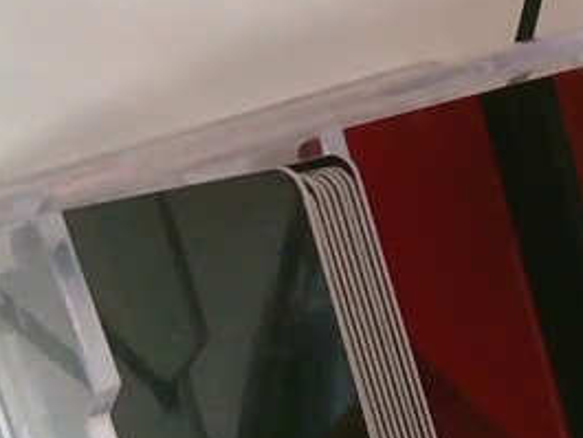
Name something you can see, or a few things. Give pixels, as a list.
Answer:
- dark card (207,335)
- credit cards (524,311)

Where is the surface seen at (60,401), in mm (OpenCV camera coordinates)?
(-37, 29, 141)

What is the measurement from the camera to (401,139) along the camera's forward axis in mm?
102

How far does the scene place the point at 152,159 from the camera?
0.145m

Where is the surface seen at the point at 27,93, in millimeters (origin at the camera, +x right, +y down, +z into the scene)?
(-41, -20, 139)

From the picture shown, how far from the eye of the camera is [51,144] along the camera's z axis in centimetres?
14.0

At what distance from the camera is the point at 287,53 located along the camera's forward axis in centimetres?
15.3

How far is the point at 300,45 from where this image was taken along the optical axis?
0.504 ft

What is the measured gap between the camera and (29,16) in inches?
5.47

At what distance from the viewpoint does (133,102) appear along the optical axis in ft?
0.473

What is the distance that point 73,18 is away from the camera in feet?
0.463
